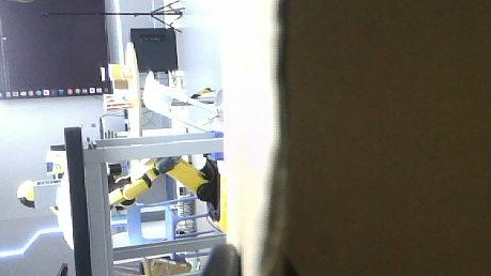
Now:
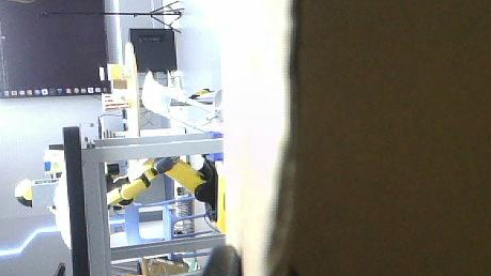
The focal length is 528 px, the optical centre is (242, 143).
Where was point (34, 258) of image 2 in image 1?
[37, 259]
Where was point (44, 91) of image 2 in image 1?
[45, 92]
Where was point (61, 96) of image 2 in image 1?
[63, 97]
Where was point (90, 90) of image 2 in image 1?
[91, 90]
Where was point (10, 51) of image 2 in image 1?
[11, 52]
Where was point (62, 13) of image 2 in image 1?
[63, 13]
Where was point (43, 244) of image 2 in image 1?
[45, 245]
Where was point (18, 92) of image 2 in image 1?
[20, 93]
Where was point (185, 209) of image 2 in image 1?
[187, 208]
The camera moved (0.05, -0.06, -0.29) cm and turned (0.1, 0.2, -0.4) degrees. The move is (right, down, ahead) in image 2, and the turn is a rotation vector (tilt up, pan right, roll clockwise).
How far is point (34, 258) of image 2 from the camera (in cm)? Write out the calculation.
Same point in image 1: (37, 259)
Lens distortion: small
Corrected for the turn = (37, 259) rotated by (-0.1, -0.2, 0.4) degrees = (34, 259)
Shift in y = 259 - 258 = 1 px, too small to triangulate
Depth by eye ≈ 461.9 cm
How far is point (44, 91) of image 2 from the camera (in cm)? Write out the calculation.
Same point in image 1: (45, 92)
Lens distortion: small
Corrected for the turn = (45, 92) rotated by (-0.1, -0.2, 0.4) degrees = (43, 91)
Shift in x = 43 - 44 = -1 px, too small to triangulate
Depth by eye ≈ 434.8 cm
